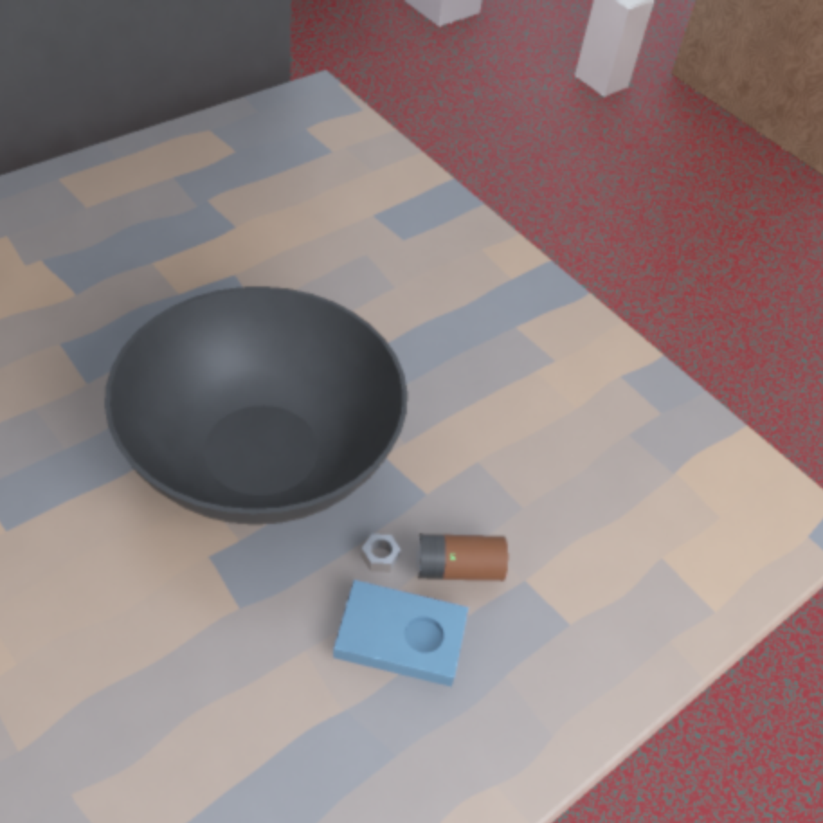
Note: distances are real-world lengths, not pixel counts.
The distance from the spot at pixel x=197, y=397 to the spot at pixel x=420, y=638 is 8.3 in.
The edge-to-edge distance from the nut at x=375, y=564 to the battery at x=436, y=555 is 0.4 in.
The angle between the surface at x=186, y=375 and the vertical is 41 degrees.
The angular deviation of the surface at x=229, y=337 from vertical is 33 degrees.
